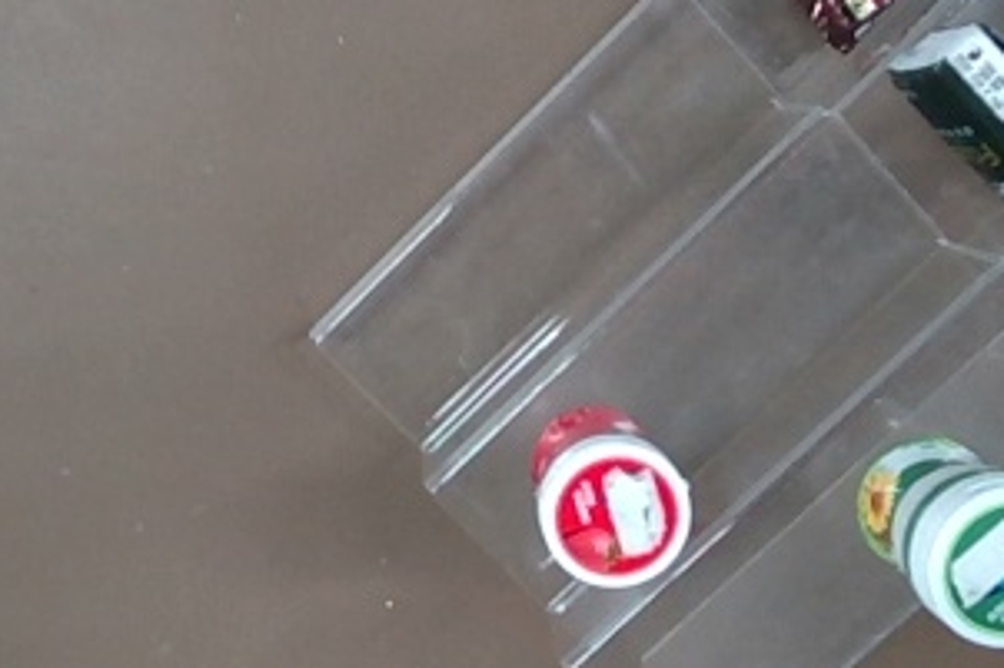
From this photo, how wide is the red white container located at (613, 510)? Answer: Roughly 49 mm.
